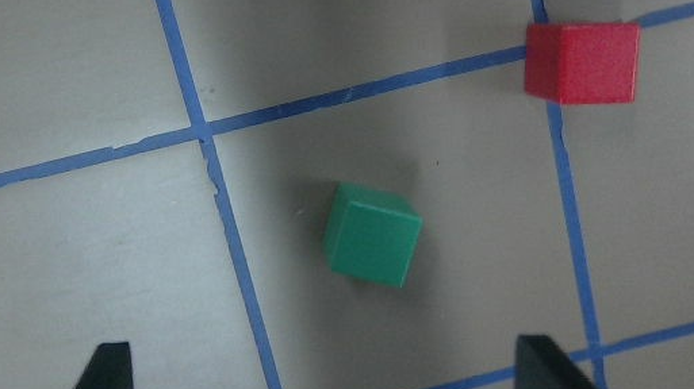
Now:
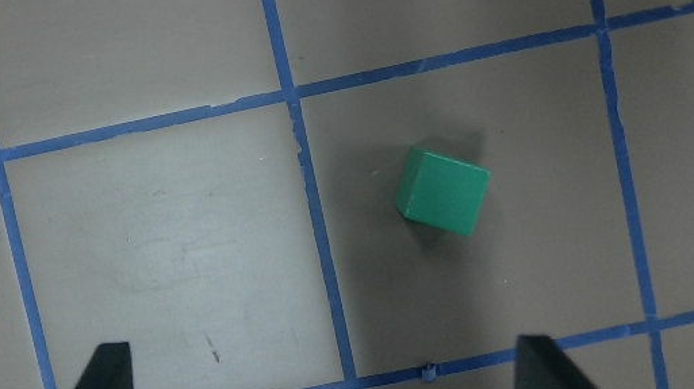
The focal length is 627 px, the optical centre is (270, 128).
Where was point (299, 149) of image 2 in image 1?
[215, 190]
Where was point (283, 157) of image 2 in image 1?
[198, 200]
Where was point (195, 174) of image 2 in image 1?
[101, 223]
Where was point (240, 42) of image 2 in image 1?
[141, 75]
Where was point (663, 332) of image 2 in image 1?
[606, 358]
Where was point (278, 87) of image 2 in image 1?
[187, 123]
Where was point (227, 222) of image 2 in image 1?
[141, 271]
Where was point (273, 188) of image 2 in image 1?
[189, 233]
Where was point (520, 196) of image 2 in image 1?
[456, 230]
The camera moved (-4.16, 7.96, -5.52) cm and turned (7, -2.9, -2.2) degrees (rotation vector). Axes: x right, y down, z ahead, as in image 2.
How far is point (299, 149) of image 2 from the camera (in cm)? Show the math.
Match in image 1: (215, 190)
Lens distortion: small
With the camera's turn undone = (215, 190) rotated by (-7, 2.9, 2.2) degrees = (242, 267)
Parallax in y = 267 - 149 = 118 px
Pixels from centre = 267 - 128 = 139 px
Depth = (focal length * move down - pixels from centre * move ahead) / parallax = (627 * 7.96 - 139 * (-5.52)) / 118 = (4990.92 - (-767.28)) / 118 = 5758.2 / 118 = 48.8 cm
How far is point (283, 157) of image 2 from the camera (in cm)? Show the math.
Match in image 1: (198, 200)
Lens distortion: small
With the camera's turn undone = (198, 200) rotated by (-7, 2.9, 2.2) degrees = (225, 276)
Parallax in y = 276 - 157 = 119 px
Pixels from centre = 276 - 128 = 148 px
Depth = (focal length * move down - pixels from centre * move ahead) / parallax = (627 * 7.96 - 148 * (-5.52)) / 119 = (4990.92 - (-816.96)) / 119 = 5807.88 / 119 = 48.8 cm
